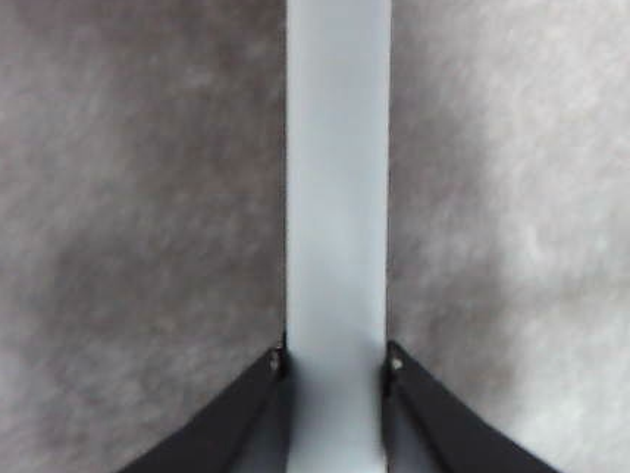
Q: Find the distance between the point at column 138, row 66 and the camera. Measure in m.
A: 0.136 m.
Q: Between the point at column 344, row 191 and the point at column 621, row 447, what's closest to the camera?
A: The point at column 344, row 191.
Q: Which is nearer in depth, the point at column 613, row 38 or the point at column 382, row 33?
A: The point at column 382, row 33.
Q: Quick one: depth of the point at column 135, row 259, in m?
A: 0.133 m.
